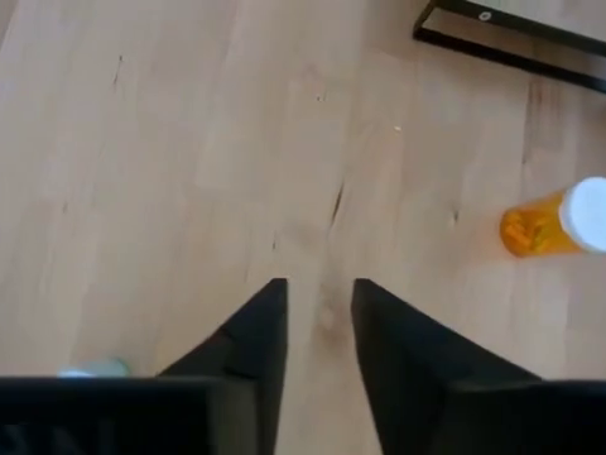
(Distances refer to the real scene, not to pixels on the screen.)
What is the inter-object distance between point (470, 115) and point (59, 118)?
293 mm

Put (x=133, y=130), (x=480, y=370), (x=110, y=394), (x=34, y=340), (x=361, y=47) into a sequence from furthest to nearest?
1. (x=361, y=47)
2. (x=133, y=130)
3. (x=34, y=340)
4. (x=480, y=370)
5. (x=110, y=394)

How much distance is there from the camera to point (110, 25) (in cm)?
27.4

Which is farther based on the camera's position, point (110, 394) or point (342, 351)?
point (342, 351)

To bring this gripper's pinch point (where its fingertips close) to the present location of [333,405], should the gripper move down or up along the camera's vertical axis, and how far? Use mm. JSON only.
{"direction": "down", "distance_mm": 94}

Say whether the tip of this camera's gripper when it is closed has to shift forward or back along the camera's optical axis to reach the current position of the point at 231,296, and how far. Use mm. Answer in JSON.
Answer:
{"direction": "forward", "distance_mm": 150}

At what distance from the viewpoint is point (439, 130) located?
0.31 metres

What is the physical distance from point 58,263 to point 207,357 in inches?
8.77

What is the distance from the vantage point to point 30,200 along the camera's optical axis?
0.801 feet

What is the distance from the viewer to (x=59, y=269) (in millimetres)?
241

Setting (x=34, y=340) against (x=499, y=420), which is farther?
(x=34, y=340)

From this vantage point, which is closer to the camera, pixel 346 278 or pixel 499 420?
pixel 499 420

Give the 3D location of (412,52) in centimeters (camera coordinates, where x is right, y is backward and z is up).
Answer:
(8.4, -31.9, 13.5)

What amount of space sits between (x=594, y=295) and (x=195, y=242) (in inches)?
11.72

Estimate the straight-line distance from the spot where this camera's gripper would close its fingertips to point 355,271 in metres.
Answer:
0.17

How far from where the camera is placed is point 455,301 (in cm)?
29.1

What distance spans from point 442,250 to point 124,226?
217 mm

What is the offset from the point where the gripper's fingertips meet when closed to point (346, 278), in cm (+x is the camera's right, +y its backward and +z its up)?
(2.4, -16.8, -1.4)

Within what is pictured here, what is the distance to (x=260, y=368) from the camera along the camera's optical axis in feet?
0.20

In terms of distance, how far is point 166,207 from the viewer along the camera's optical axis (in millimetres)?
261

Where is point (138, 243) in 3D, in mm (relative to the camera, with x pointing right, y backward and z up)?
(-105, -253, -10)

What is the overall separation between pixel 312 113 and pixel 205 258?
0.13 metres

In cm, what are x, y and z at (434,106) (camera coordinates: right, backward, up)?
(10.0, -31.5, 9.1)

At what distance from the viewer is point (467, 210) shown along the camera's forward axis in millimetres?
306

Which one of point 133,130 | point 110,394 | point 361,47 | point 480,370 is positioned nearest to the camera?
point 110,394

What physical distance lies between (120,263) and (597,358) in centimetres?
34.4

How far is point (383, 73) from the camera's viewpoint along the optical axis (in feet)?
1.02
